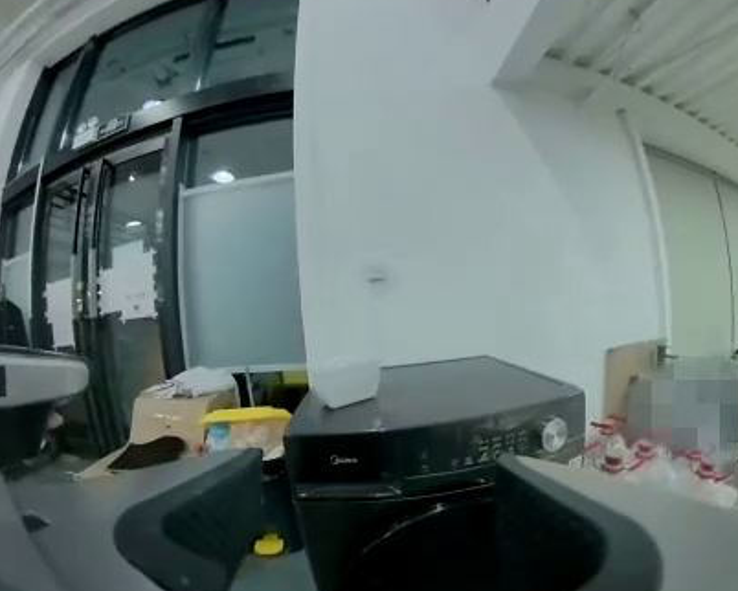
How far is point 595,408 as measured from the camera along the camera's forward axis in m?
1.340

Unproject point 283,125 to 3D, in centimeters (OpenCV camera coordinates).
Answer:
(-63.2, -126.2, 186.5)

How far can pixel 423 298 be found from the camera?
4.500 ft

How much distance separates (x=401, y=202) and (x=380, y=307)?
1.803 feet

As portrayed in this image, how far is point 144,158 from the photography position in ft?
5.725

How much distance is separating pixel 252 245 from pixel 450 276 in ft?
4.103

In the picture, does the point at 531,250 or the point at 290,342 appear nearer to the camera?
the point at 531,250

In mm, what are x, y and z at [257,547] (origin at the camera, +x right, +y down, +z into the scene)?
(-525, 1139, 925)

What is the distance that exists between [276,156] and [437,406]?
197.2 centimetres

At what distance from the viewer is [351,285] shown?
4.498 feet

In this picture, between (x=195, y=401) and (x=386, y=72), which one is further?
(x=386, y=72)

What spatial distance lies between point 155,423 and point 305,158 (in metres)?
1.576

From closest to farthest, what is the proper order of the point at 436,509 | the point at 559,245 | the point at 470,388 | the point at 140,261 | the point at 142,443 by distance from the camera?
1. the point at 436,509
2. the point at 470,388
3. the point at 142,443
4. the point at 559,245
5. the point at 140,261

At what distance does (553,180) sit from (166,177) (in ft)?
8.337

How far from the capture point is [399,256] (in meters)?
1.382

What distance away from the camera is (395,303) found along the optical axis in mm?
1369

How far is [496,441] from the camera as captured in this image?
1.402ft

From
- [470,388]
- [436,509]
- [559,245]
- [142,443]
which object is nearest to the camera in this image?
[436,509]

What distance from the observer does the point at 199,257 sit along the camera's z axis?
1733 millimetres

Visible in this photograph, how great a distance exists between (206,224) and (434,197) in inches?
58.64

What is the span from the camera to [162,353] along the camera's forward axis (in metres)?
1.605

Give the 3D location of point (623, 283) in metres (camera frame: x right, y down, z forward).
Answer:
(1.625, -0.111, 1.392)
